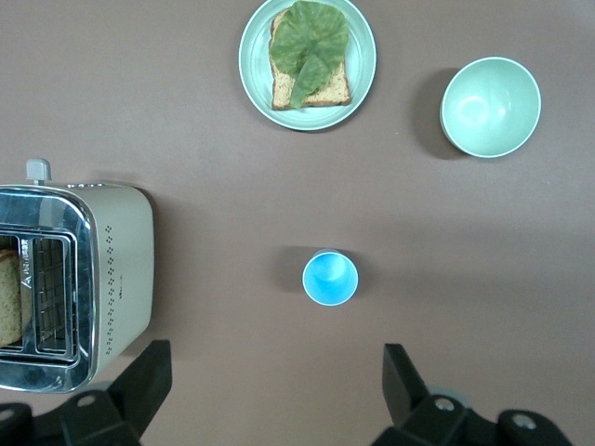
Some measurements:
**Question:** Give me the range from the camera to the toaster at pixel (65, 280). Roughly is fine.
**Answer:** Roughly 41 centimeters.

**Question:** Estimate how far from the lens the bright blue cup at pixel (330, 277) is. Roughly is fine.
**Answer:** That's 58 centimeters.

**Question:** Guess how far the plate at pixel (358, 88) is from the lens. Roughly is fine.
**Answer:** The camera is 54 centimeters from the plate at pixel (358, 88).

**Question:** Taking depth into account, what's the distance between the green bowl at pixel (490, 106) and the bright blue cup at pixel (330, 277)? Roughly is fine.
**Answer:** I get 35 centimeters.

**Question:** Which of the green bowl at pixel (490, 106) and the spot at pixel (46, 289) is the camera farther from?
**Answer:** The green bowl at pixel (490, 106) is further.

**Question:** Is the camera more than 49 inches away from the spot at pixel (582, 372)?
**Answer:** No

